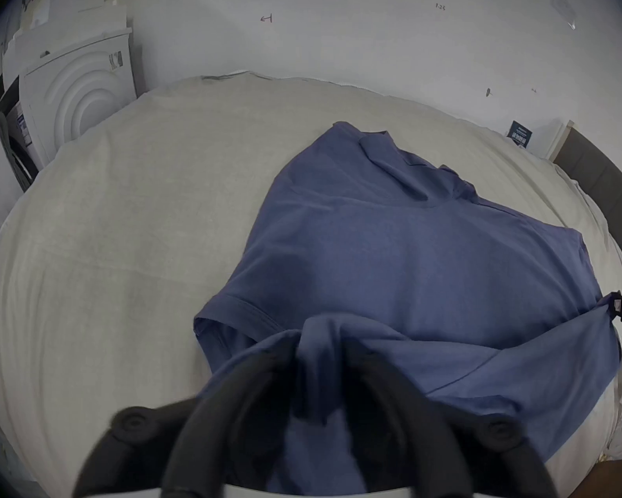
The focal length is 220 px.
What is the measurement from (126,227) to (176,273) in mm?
95

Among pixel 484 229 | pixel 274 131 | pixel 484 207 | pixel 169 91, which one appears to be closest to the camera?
pixel 484 229

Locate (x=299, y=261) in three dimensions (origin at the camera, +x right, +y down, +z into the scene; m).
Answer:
(-0.009, 0.010, 0.168)

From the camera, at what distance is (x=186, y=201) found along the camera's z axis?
20.3 centimetres

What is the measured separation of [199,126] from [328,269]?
34.1cm

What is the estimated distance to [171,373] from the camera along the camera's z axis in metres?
0.112

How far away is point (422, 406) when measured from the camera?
0.051 m

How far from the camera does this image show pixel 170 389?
0.105 m

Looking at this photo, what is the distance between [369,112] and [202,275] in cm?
48.3

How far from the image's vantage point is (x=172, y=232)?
179mm

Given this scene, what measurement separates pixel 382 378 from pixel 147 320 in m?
0.159

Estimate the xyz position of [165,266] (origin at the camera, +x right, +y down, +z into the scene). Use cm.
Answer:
(-12.0, 1.4, 15.8)

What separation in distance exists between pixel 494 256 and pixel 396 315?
161 mm

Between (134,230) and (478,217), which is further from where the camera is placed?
(478,217)

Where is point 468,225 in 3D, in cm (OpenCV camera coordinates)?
(19.2, -2.9, 22.5)

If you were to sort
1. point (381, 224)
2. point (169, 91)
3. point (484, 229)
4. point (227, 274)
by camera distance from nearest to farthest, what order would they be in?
point (227, 274) < point (381, 224) < point (484, 229) < point (169, 91)

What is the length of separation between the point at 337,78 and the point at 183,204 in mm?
846

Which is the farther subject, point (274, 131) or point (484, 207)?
point (274, 131)

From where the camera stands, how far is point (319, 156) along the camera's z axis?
0.847ft

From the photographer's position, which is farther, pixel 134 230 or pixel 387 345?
pixel 134 230

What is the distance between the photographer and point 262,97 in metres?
0.436

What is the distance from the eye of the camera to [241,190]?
219 mm

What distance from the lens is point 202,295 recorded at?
5.84 inches
